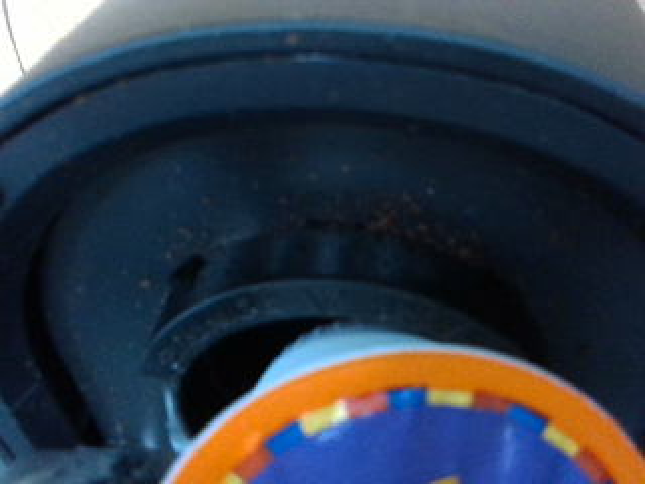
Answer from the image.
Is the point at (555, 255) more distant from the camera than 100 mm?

Nope

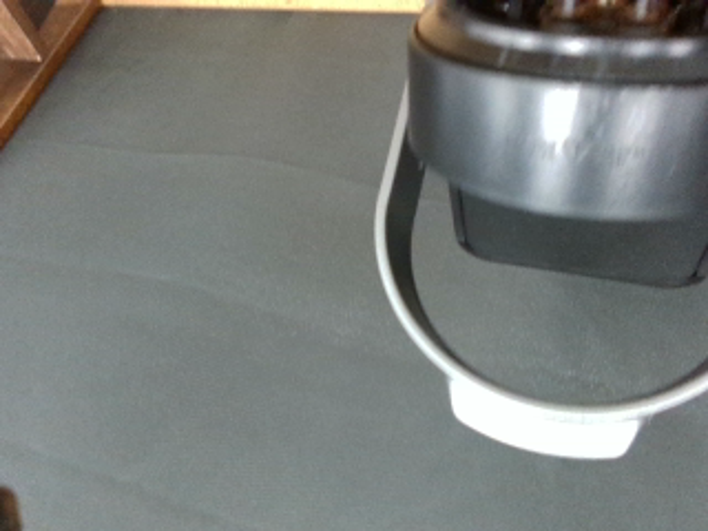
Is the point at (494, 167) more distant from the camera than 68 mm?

Yep

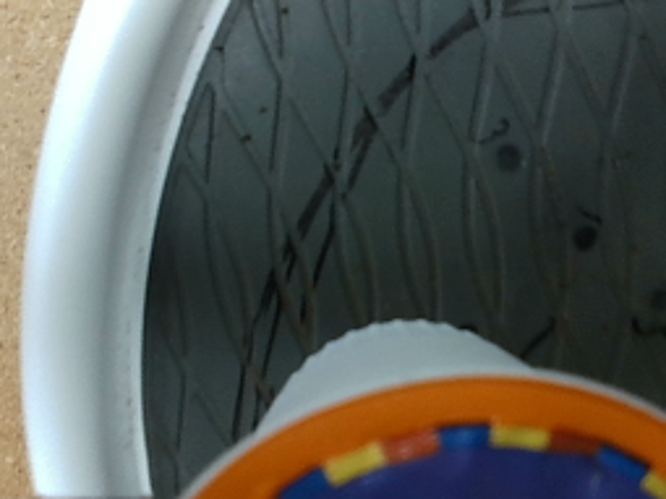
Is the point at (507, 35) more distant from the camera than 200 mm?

Nope

